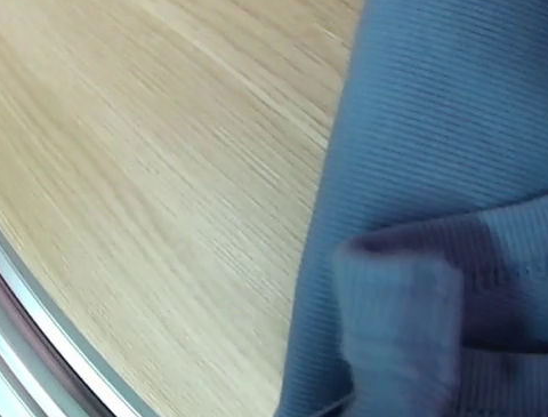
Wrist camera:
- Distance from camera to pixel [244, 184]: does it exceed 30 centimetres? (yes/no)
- no
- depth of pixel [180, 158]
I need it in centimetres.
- ~13.6 centimetres
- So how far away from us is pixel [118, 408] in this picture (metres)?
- ~0.151 metres
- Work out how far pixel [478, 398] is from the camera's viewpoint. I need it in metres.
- ~0.097 metres
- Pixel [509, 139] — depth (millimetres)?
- ~92 millimetres
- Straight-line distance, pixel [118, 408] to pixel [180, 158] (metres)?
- ~0.089 metres
